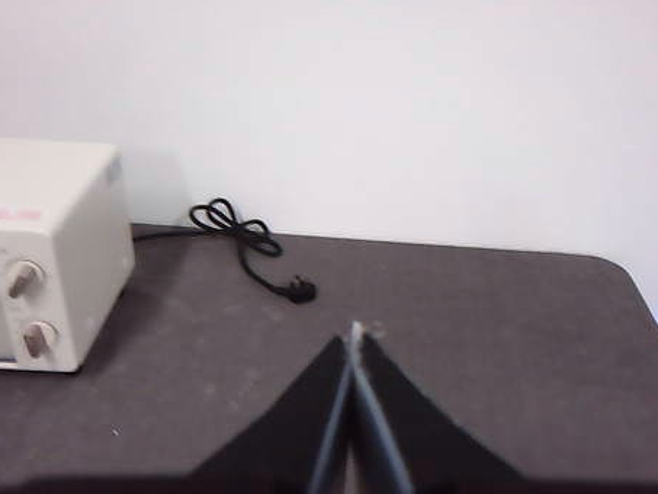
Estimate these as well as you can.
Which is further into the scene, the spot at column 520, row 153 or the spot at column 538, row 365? spot at column 520, row 153
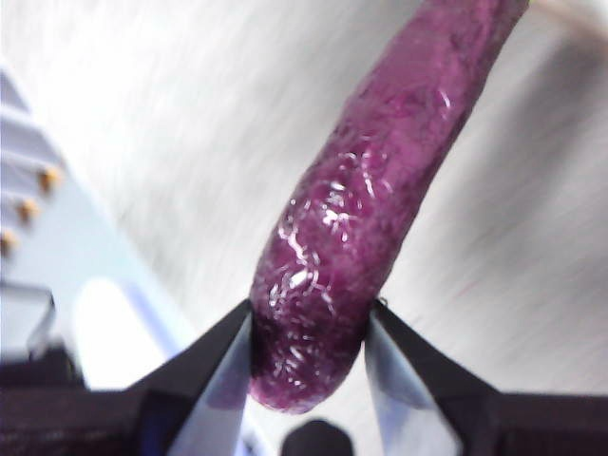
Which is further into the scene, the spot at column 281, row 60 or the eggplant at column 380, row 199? spot at column 281, row 60
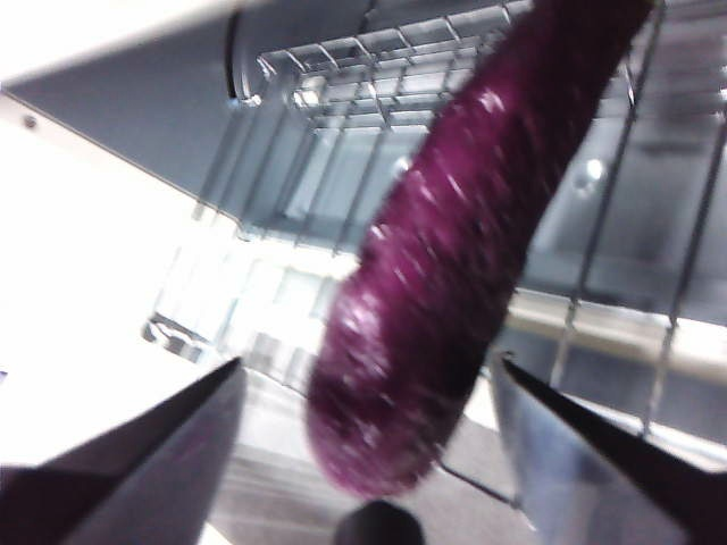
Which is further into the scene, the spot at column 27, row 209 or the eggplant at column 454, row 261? spot at column 27, row 209
